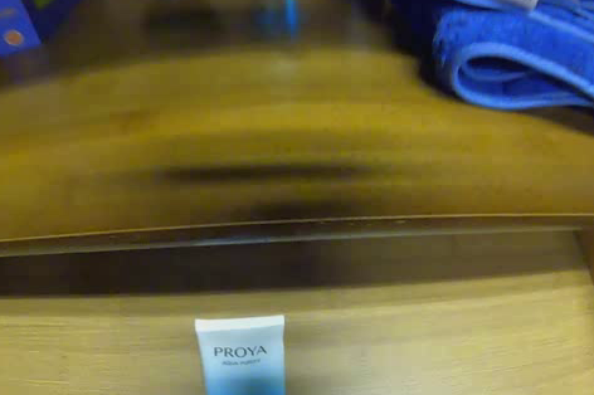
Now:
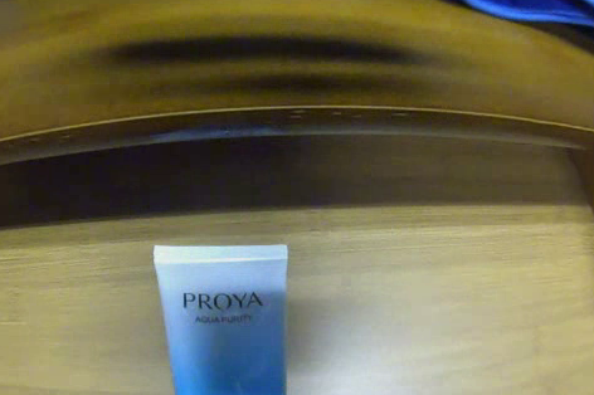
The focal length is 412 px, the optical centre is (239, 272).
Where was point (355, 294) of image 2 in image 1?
[368, 364]
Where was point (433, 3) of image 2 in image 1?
[434, 101]
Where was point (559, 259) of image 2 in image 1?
[557, 322]
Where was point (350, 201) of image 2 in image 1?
[365, 280]
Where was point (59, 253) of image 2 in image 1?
[104, 322]
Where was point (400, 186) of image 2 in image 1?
[410, 264]
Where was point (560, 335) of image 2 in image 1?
[559, 390]
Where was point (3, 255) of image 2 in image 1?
[50, 321]
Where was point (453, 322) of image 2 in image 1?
[457, 385]
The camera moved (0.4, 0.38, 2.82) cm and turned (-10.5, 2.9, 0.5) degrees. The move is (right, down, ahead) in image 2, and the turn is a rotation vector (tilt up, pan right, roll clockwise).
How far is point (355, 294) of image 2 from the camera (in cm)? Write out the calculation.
Same point in image 1: (368, 364)
Lens distortion: too large to triangulate
Depth ≈ 19.6 cm
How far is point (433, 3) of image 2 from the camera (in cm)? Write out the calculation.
Same point in image 1: (434, 101)
Lens distortion: too large to triangulate
Depth ≈ 10.8 cm
